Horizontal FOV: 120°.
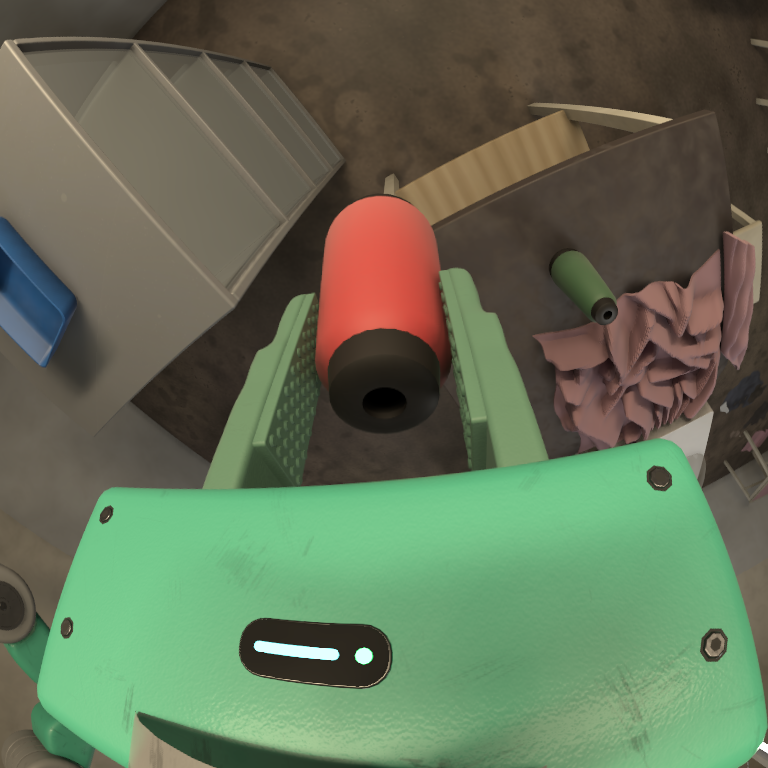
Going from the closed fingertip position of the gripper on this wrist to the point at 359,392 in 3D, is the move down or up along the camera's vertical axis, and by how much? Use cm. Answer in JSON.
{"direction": "down", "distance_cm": 3.8}

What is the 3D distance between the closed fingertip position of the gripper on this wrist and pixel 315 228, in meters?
1.085

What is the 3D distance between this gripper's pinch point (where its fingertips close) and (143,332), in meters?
0.299

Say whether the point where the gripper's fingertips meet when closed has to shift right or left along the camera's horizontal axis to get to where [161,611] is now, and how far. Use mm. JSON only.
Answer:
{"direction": "left", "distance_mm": 32}

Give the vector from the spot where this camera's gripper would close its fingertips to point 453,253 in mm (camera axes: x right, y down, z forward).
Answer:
(89, -129, 298)

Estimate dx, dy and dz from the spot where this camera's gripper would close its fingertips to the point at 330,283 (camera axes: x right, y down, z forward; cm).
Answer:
(-1.7, 0.2, -2.3)

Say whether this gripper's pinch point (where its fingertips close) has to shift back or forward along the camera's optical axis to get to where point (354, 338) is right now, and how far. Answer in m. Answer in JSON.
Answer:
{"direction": "back", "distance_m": 0.046}

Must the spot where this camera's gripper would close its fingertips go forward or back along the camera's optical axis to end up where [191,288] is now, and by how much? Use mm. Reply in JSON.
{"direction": "forward", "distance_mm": 142}

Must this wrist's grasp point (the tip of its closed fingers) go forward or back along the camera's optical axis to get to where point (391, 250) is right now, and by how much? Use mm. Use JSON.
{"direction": "back", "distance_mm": 23}

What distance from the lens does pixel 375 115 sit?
2.788 feet

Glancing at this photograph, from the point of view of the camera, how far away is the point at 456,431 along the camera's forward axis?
5.755ft

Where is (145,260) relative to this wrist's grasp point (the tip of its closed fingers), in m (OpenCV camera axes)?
(-0.209, -0.072, 0.121)

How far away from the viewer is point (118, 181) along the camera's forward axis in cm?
21.1

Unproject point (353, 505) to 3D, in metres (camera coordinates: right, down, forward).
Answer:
(-0.004, 0.017, 0.048)

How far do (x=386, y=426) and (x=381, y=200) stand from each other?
0.110 m

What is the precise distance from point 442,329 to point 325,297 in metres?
0.040

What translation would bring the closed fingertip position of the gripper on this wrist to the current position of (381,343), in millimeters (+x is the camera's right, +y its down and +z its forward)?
(0, 26, -50)

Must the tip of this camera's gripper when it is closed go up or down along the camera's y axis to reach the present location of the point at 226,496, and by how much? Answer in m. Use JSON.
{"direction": "down", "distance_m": 0.054}

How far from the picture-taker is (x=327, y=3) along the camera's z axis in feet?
1.978

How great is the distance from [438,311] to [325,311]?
0.034 meters
